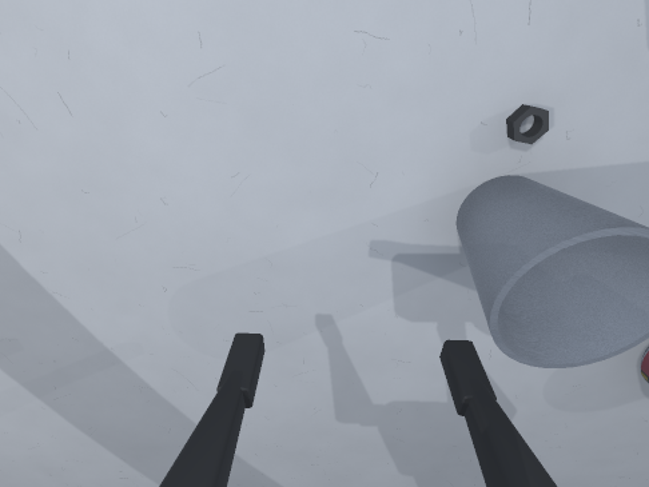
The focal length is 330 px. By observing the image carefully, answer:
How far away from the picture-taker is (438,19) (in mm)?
146

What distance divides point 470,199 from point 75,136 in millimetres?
215

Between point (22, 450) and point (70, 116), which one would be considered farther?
point (22, 450)

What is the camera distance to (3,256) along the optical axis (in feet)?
0.724

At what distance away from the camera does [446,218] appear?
0.197m

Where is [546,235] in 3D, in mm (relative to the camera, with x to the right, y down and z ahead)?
(80, -3, 120)

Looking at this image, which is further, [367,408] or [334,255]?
[367,408]

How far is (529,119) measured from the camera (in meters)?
0.167

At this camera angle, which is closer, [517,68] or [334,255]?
[517,68]

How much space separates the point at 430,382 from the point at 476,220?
16.9cm

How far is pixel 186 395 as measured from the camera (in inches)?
11.60

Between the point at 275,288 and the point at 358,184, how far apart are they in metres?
0.093

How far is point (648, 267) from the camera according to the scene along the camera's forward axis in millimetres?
132

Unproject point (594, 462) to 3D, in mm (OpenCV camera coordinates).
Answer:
(277, 225, 337)

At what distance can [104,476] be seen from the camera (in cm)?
37.9

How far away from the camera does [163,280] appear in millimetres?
227

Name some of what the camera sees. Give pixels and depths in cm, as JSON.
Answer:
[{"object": "cup", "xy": [572, 284], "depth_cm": 16.5}, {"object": "nut", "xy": [534, 128], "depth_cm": 16.5}]

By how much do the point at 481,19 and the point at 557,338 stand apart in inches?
5.83
